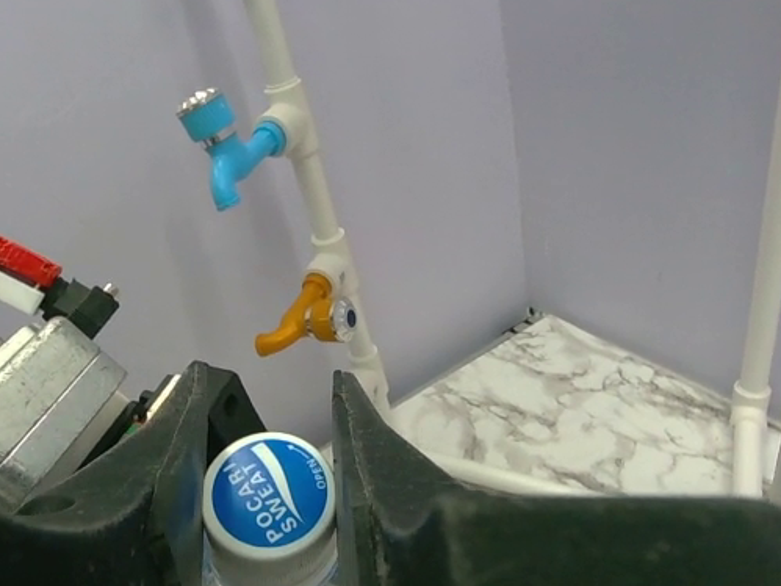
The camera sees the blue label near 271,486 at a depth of 0.125 m.
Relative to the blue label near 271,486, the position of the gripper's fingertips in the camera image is higher.
